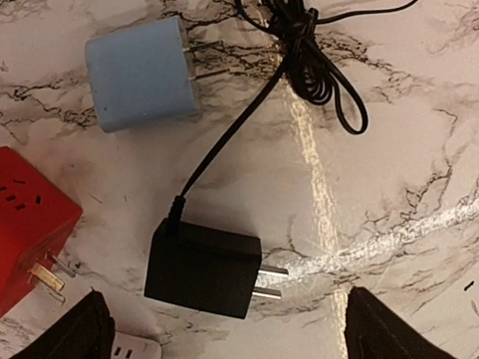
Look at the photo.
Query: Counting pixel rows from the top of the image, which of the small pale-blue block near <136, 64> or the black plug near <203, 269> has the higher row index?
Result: the black plug
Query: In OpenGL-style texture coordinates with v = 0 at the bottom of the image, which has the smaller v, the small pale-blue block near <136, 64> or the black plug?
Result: the black plug
